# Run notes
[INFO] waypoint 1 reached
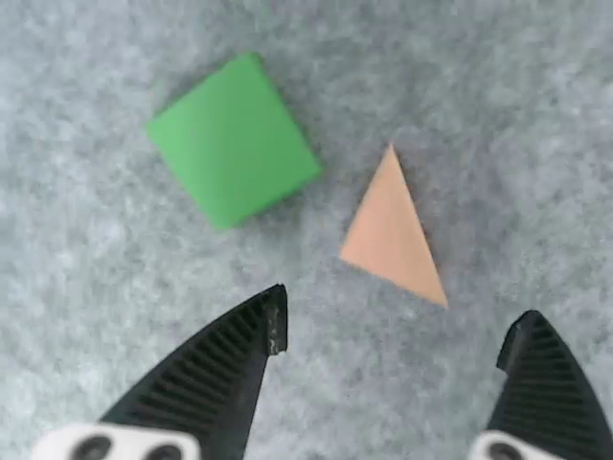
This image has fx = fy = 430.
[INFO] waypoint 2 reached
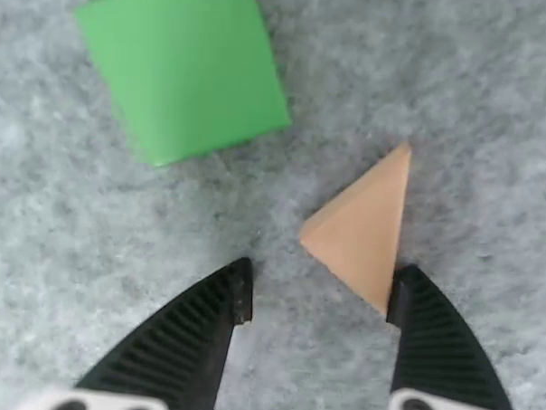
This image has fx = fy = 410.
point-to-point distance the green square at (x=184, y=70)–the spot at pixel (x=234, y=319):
7 cm.
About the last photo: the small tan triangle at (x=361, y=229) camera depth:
10 cm.
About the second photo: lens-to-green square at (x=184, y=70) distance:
9 cm.
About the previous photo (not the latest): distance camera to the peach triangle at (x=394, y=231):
13 cm.
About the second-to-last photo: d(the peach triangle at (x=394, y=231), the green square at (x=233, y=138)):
5 cm.
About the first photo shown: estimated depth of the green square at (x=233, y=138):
12 cm.
